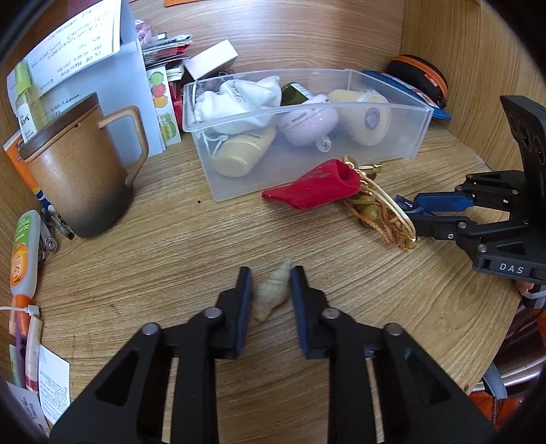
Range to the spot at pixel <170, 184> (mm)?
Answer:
192 mm.
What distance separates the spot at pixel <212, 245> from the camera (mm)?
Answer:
147 mm.
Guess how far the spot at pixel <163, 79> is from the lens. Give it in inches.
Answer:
7.1 in.
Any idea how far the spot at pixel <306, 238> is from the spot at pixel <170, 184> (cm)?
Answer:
14.3 cm.
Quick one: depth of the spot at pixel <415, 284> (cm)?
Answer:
12.2 cm.
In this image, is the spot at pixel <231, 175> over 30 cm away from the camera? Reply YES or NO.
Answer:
NO.
